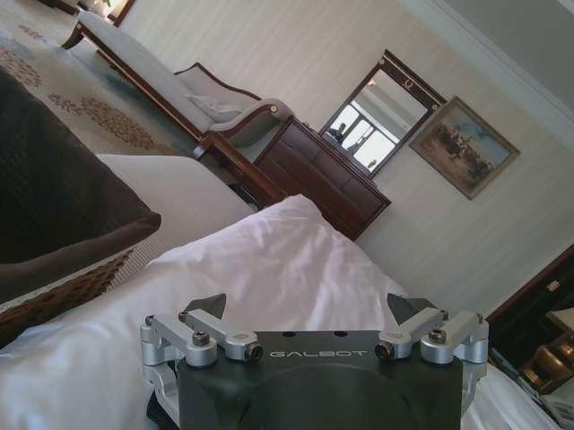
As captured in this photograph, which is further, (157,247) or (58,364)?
(157,247)

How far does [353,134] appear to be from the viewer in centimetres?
338.2

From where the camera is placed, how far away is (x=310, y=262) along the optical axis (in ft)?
3.226

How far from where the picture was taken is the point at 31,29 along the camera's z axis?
2812mm

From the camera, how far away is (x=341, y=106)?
3356 mm

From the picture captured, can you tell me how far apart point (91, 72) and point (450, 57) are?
3.155m

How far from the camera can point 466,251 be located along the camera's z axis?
340.5 centimetres

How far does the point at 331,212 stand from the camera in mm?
3089

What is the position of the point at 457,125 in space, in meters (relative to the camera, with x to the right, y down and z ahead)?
(1.556, -0.860, 3.242)

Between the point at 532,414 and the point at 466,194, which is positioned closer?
the point at 532,414

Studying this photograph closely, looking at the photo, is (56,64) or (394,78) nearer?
(56,64)

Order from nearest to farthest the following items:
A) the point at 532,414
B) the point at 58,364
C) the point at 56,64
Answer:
the point at 58,364 < the point at 532,414 < the point at 56,64

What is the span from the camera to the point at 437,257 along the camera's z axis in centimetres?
346.2

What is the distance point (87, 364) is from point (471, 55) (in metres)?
3.730

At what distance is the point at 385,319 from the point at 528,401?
84.1cm

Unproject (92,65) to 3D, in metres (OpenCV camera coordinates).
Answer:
(-1.758, -1.376, 3.145)

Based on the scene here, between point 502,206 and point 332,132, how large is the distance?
1.744 meters

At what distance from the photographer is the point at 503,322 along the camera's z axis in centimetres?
328.4

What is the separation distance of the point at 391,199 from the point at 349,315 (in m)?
2.774

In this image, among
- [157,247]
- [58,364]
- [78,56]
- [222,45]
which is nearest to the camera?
[58,364]

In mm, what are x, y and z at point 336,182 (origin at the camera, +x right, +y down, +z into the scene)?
(411, -316, 3038)

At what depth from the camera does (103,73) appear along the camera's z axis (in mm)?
3209

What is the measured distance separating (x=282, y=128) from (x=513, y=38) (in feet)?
6.485
